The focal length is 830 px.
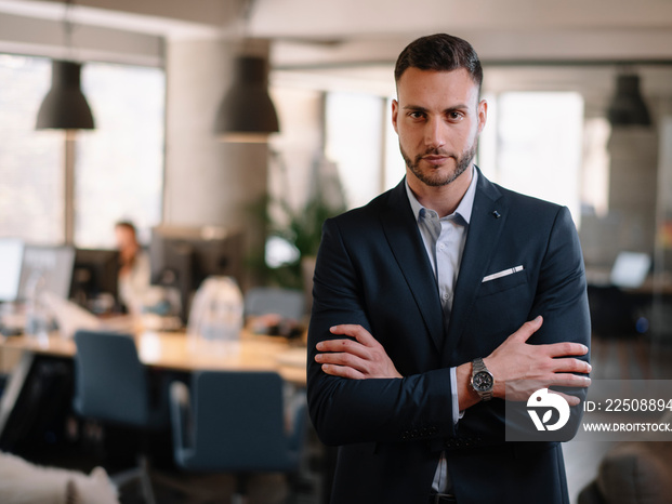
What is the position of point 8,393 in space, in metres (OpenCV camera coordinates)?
(-1.88, 0.81, 4.75)

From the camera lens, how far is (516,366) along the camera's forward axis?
63.2 inches

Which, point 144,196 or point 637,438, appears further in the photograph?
point 144,196

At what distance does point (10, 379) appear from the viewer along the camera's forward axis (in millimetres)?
5328

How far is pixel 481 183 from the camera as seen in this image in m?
1.74

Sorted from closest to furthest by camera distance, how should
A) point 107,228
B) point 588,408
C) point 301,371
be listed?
1. point 588,408
2. point 301,371
3. point 107,228

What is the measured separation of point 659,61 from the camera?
7.68 m

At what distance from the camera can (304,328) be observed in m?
4.93

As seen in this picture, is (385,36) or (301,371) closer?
(301,371)

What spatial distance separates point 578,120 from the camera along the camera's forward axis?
315 inches

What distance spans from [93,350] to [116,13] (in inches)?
139

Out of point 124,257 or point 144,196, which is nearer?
point 124,257

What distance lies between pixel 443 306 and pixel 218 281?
117 inches

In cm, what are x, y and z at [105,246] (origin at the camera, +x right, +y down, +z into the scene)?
(-223, -6, 801)

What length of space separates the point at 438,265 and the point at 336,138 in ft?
26.0

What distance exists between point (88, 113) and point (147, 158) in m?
2.99

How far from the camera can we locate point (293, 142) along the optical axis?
9249 mm

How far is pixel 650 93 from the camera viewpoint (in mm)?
7666

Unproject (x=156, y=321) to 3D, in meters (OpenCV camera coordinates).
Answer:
(-1.14, 0.44, 5.26)

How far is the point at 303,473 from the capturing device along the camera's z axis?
5027 millimetres

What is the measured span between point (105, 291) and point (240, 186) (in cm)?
271

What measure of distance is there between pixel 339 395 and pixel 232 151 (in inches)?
248

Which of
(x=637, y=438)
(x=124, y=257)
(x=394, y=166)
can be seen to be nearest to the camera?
(x=637, y=438)
